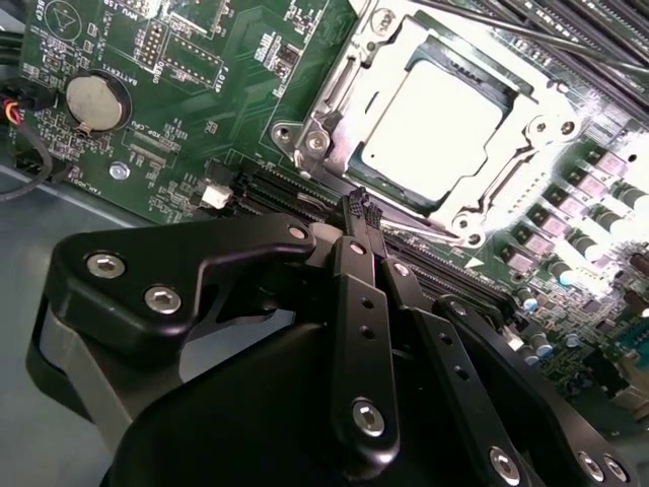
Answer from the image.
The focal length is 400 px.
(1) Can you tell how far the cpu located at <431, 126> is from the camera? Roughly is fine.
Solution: Depth: 15 centimetres.
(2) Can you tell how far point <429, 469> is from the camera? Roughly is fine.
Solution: Depth: 7 centimetres.
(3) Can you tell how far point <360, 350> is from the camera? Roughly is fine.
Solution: Depth: 8 centimetres.
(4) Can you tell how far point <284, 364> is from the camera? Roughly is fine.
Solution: Depth: 8 centimetres.
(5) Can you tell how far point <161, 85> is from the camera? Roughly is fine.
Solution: Depth: 15 centimetres.
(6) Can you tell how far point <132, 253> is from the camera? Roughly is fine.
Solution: Depth: 8 centimetres.
